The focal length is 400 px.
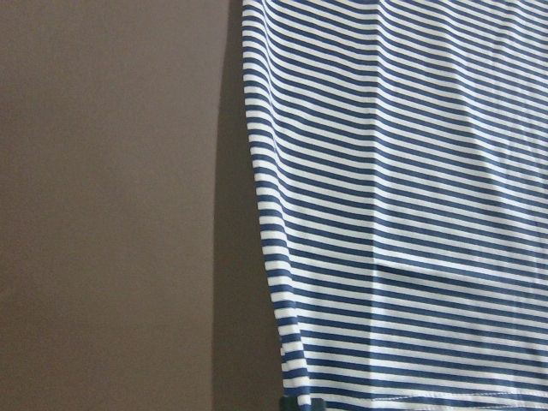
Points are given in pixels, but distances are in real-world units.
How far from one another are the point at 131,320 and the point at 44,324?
0.112 feet

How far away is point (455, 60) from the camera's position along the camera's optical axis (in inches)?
9.55

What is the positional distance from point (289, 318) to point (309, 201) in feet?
0.206

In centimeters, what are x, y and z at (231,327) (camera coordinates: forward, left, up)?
(18.5, 2.0, -5.6)

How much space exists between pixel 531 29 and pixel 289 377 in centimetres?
27.3

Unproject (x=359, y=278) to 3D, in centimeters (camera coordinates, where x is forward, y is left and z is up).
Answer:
(20.5, -4.4, -3.7)

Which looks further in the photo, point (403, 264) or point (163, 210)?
point (403, 264)

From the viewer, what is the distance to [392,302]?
209mm

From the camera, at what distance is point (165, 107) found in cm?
19.3

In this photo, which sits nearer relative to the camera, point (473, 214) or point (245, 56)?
point (245, 56)

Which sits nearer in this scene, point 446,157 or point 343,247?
point 343,247

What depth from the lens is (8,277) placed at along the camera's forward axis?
0.539 ft

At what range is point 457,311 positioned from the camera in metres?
0.219

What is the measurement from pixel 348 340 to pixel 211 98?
13.9 cm

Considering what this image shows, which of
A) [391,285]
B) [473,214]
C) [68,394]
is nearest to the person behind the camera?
[68,394]

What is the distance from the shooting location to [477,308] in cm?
22.3

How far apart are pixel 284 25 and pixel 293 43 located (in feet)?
0.036

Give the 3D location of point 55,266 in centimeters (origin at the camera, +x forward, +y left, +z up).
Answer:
(16.9, 9.3, -2.5)

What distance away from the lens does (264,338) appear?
0.188 meters

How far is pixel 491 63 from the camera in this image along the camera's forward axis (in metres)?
0.254

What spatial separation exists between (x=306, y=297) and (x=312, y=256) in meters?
0.021

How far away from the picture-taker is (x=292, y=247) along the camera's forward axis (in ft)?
0.650

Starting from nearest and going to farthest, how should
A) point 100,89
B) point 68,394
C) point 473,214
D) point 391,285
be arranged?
point 68,394 < point 100,89 < point 391,285 < point 473,214
